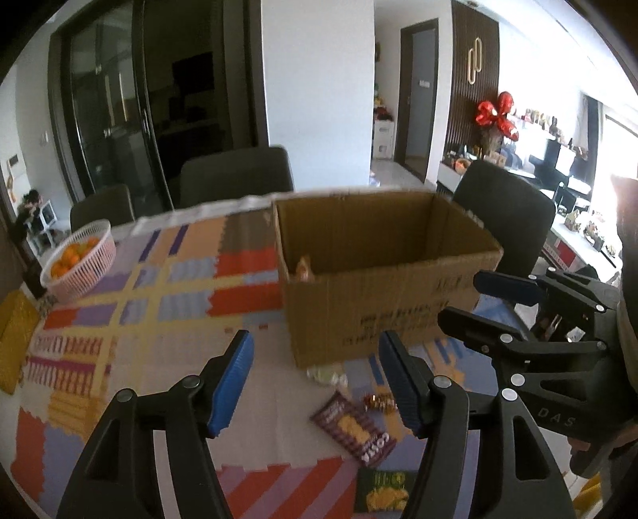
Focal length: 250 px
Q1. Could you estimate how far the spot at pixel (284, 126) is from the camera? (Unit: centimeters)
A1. ~115 cm.

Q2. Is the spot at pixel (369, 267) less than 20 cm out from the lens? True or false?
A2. False.

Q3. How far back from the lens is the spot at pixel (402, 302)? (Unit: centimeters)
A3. ~21 cm.

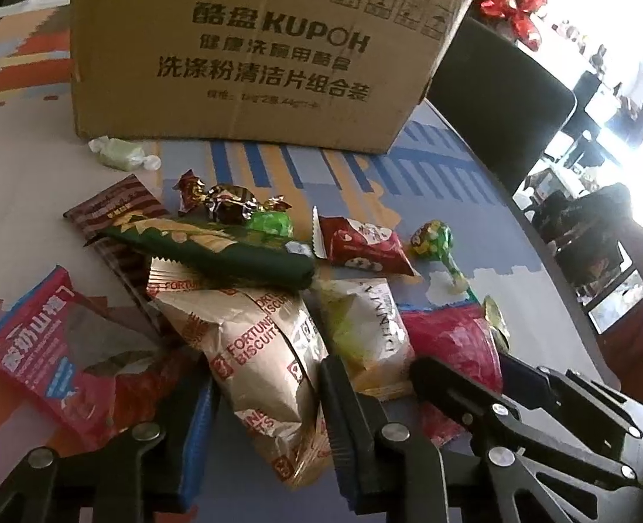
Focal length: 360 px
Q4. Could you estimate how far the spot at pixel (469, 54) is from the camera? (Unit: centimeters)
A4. ~66 cm.

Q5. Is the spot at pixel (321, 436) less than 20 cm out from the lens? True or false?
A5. True.

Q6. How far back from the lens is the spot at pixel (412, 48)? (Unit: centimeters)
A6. ~20 cm.

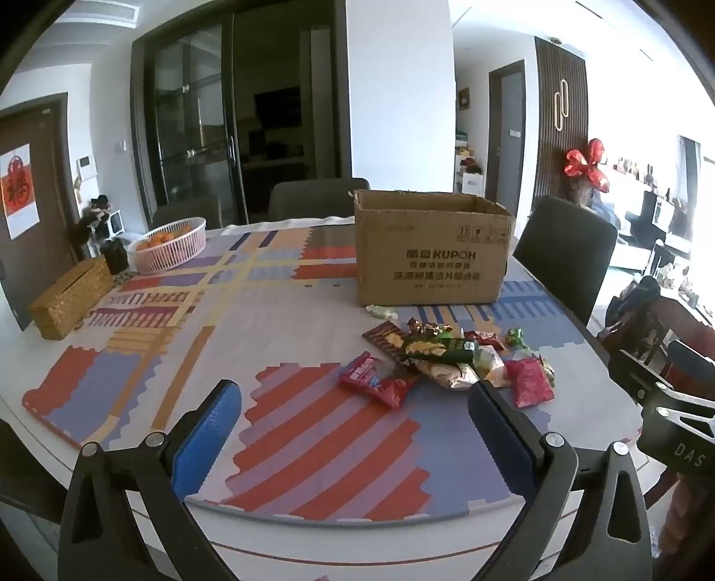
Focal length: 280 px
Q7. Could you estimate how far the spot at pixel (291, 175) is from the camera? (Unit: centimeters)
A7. ~177 cm.

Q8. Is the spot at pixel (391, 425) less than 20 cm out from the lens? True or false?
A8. False.

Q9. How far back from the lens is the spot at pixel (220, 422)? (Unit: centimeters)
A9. ~9 cm.

